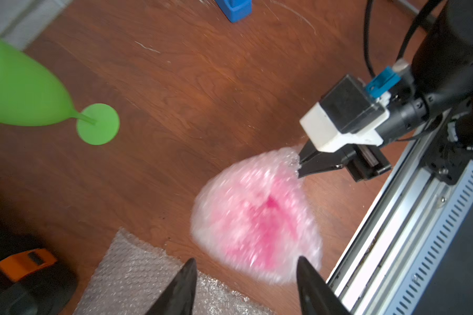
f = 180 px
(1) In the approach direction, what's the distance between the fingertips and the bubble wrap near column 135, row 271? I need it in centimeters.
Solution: around 12.8 cm
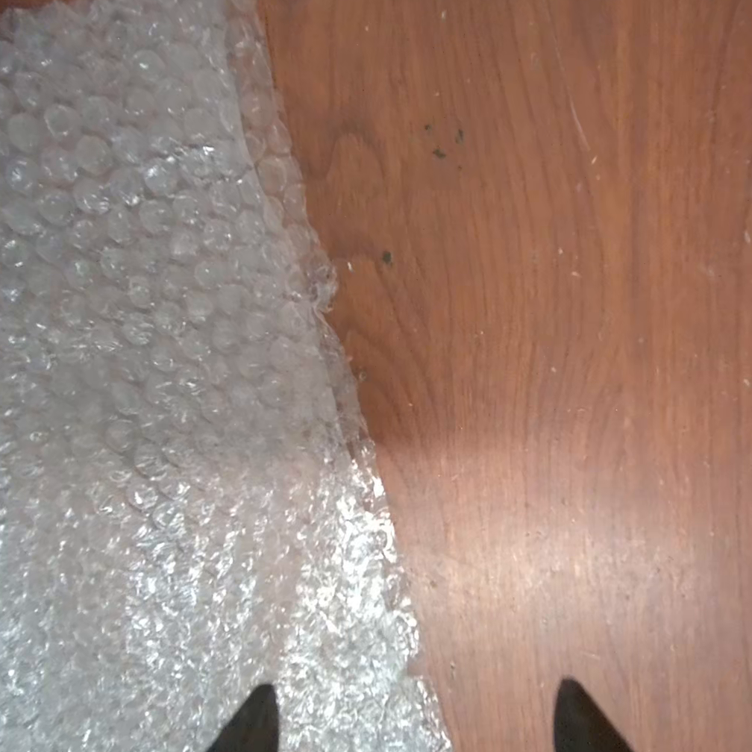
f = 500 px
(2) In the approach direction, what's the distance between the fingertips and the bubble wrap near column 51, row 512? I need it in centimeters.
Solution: around 6.4 cm
